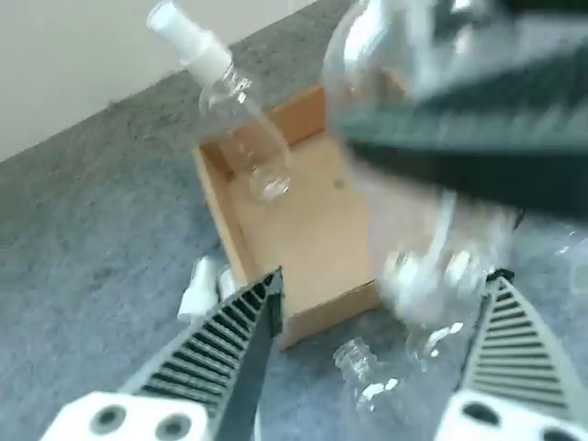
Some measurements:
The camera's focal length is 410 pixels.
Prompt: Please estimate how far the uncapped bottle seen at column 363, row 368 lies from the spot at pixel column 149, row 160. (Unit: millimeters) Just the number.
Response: 250

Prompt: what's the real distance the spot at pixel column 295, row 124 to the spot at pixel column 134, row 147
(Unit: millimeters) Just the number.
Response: 160

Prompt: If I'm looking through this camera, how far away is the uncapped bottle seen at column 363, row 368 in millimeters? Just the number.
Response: 226

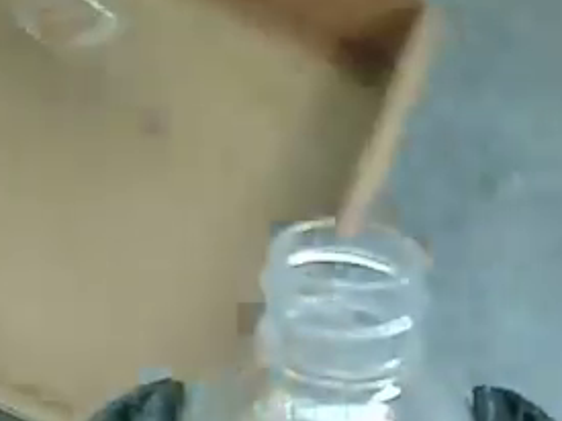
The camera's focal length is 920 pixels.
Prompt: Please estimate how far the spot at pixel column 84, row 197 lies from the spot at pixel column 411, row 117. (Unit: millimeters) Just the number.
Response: 110

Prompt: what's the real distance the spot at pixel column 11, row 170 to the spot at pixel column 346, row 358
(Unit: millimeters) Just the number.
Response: 208

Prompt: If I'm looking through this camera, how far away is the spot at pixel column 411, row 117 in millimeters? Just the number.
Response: 310

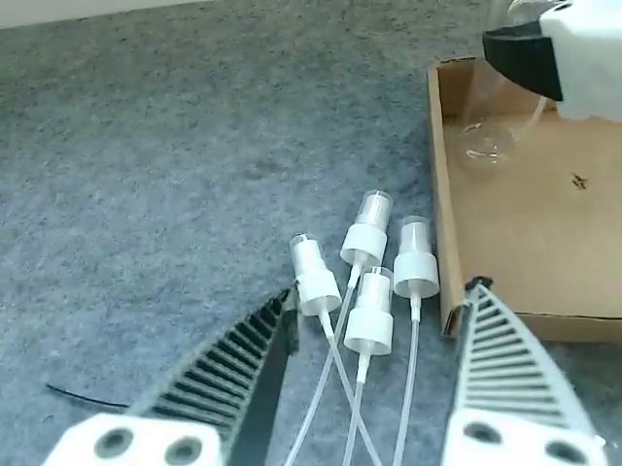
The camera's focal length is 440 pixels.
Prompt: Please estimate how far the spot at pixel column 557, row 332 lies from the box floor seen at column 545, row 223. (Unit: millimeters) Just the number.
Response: 69

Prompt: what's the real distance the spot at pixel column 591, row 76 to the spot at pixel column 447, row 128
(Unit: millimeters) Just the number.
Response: 132

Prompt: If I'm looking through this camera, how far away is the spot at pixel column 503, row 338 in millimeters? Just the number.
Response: 100

